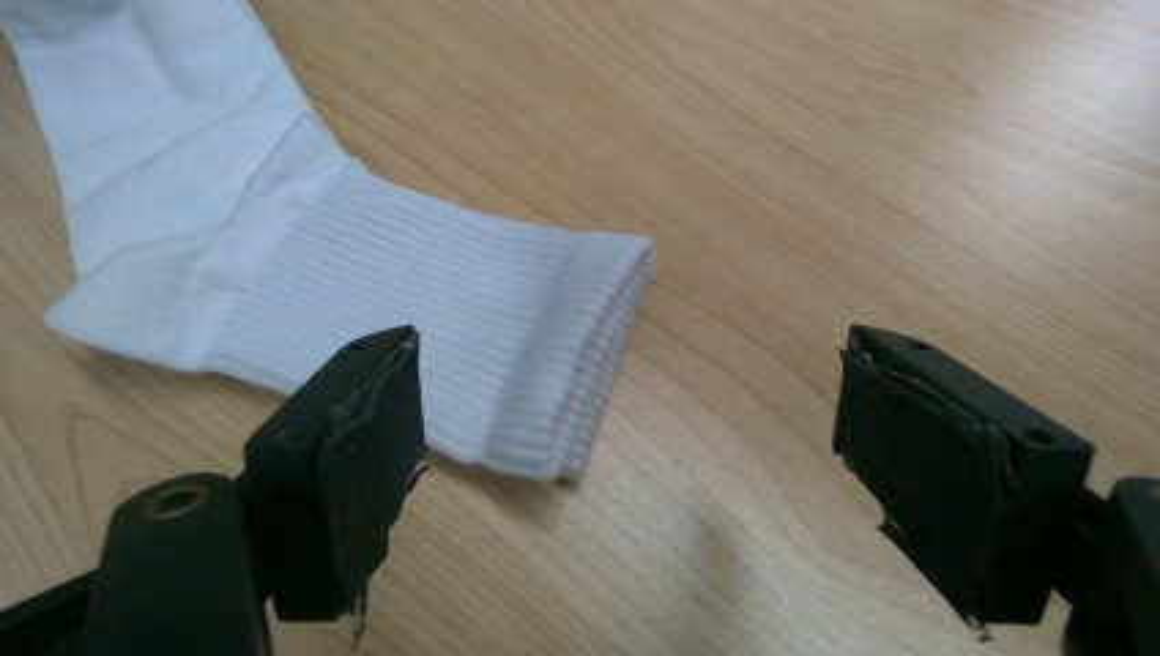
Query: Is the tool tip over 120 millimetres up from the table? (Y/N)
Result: N
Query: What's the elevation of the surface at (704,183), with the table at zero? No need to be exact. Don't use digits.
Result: zero millimetres
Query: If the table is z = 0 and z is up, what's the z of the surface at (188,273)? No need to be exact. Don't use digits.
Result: fifteen millimetres
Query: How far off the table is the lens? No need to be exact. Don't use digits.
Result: one hundred fifty millimetres
